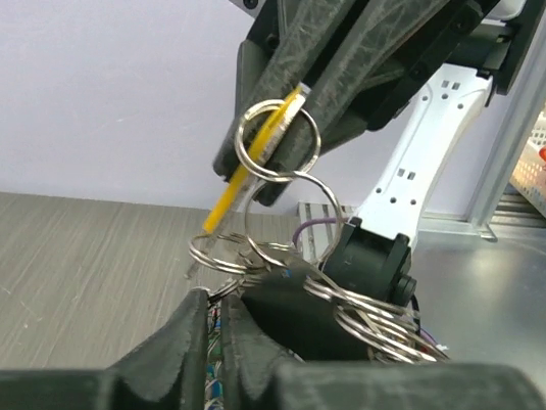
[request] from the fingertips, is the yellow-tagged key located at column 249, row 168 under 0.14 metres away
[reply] yep
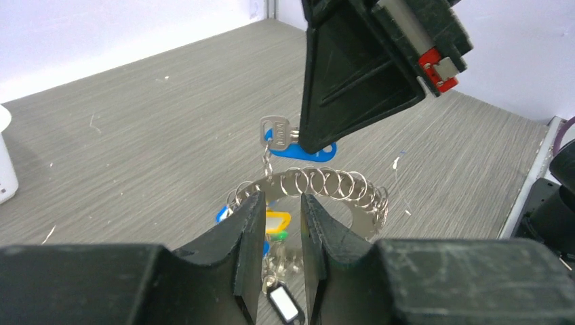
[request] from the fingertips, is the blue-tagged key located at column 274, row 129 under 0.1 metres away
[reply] yep
